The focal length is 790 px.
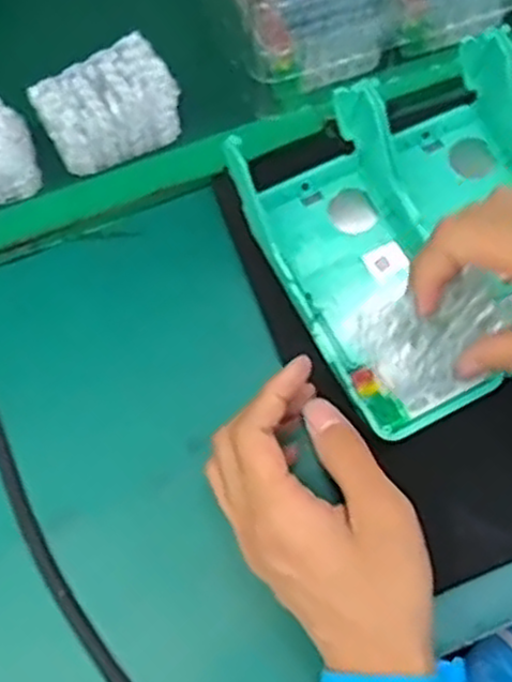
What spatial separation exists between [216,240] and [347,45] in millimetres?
135

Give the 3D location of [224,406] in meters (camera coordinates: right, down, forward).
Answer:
(-0.018, 0.039, 0.481)

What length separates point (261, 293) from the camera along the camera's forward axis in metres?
0.429

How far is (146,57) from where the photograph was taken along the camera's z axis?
41.6 centimetres

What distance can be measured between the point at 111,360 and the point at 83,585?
4.98 inches

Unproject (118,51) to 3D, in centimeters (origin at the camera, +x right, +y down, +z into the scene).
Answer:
(-7.1, -15.2, 41.9)

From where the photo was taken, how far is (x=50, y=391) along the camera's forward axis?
45.9 cm

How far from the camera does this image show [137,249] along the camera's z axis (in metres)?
0.461

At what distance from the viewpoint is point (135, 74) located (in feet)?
1.355

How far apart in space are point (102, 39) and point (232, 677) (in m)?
0.447

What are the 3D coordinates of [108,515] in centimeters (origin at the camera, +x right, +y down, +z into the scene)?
(-8.4, 10.0, 46.1)

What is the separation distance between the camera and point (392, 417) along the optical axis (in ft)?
1.290

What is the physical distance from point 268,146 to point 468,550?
24.4 centimetres

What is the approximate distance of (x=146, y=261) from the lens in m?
0.463

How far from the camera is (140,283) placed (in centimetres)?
46.6

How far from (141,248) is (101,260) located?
0.024m

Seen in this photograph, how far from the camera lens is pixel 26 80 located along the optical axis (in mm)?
609

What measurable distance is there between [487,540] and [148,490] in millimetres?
197
